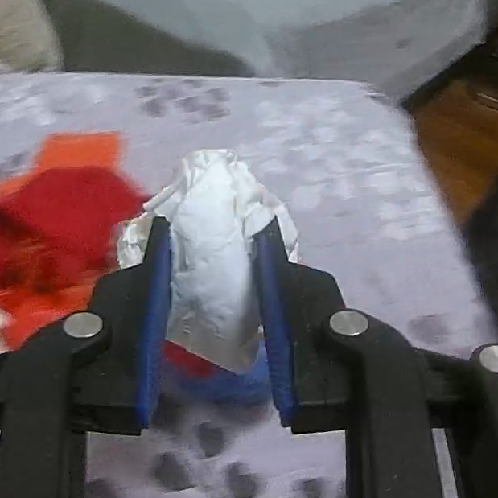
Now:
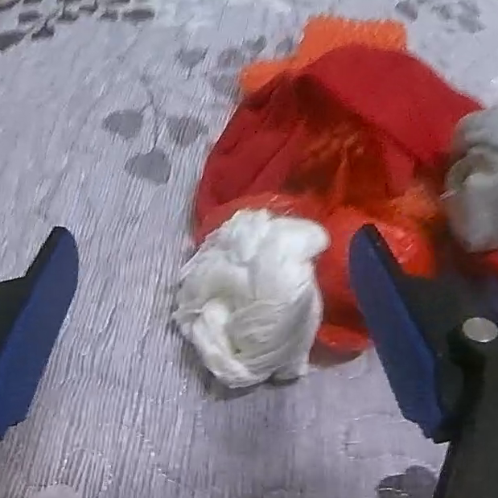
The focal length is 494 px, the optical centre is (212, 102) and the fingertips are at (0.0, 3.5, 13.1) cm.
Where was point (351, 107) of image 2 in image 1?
[34, 225]
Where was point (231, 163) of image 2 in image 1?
out of view
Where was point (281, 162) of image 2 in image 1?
out of view
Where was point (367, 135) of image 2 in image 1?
[49, 243]
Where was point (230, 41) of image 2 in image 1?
out of view
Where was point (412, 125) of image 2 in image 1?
[87, 231]
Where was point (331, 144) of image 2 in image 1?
[28, 250]
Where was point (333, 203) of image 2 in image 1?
[27, 292]
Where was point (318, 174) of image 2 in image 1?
[19, 272]
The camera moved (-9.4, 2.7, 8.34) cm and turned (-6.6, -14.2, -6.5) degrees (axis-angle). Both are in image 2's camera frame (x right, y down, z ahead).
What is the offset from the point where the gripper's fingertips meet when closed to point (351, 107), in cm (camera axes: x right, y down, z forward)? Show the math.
Match in image 1: (34, 225)
Lens distortion: too large to triangulate
Depth ≈ 19.0 cm
Right of the camera ≈ 5.5 cm
Down from the camera ≈ 0.2 cm
From the fingertips = (right, down, depth) - fingertips = (5.5, 0.2, 19.0) - (0.0, 3.5, 13.1) = (5.5, -3.3, 5.9) cm
Would closing now pinch that exact spot? no
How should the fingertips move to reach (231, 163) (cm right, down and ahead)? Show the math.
Match in image 1: out of view, so can't triangulate
Depth ≈ 20.6 cm
Right of the camera = (x - centre x) * depth / focal length = (231 - 212) * 20.6 / 494 = 0.8 cm
Down from the camera = (y - centre y) * depth / focal length = (163 - 102) * 20.6 / 494 = 2.5 cm
From the fingertips = (right, down, depth) - fingertips = (0.8, 2.5, 20.6) - (0.0, 3.5, 13.1) = (0.8, -1.0, 7.5) cm
Would closing now pinch that exact spot? no
